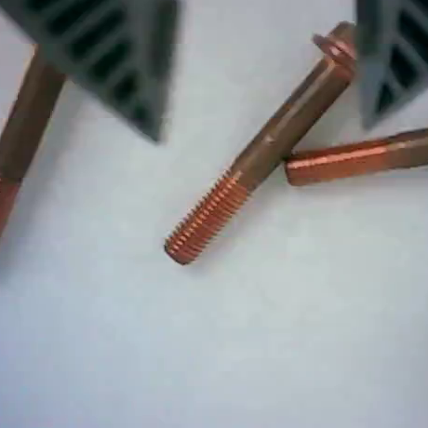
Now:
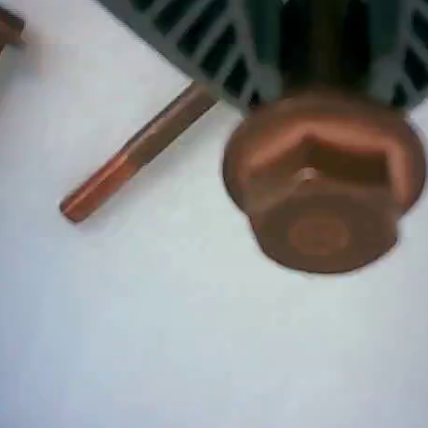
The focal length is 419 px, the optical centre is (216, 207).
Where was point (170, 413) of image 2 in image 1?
out of view
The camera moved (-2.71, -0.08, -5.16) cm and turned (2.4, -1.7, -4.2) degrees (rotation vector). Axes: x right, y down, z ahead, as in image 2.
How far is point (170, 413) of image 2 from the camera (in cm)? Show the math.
In image 1: out of view, so can't triangulate
Depth by eye ≈ 28.9 cm
